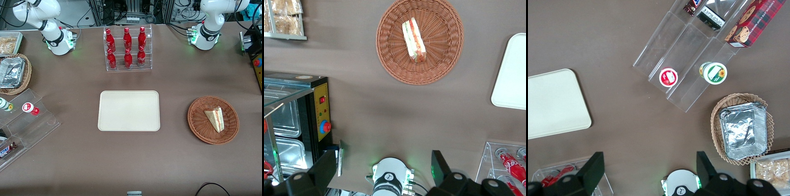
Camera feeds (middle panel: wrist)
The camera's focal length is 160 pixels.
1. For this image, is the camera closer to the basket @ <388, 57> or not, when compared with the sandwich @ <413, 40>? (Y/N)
N
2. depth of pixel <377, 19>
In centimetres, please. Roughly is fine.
about 60 centimetres
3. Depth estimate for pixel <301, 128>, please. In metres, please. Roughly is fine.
about 0.65 metres
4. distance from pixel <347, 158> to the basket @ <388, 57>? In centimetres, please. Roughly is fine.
about 55 centimetres
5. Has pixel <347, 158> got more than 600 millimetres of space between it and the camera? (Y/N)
Y
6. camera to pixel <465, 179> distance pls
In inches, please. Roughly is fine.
about 4 inches
